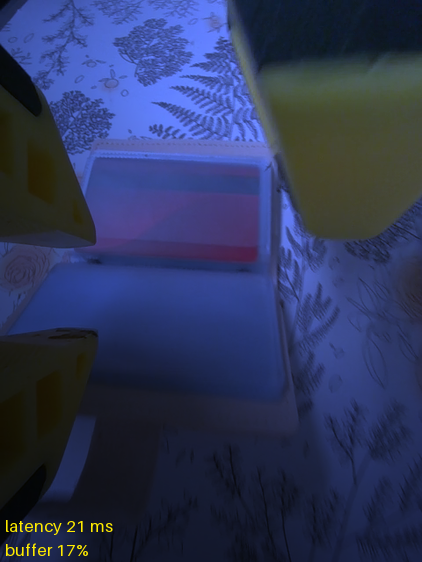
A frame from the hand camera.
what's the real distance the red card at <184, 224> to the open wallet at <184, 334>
around 0.062 metres
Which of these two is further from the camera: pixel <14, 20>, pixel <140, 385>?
pixel <14, 20>
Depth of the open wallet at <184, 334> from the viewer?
around 0.123 metres
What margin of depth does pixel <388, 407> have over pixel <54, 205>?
around 0.071 metres
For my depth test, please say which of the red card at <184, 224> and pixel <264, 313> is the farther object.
the red card at <184, 224>
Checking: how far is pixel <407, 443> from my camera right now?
around 0.134 metres
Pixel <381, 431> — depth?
around 0.135 metres
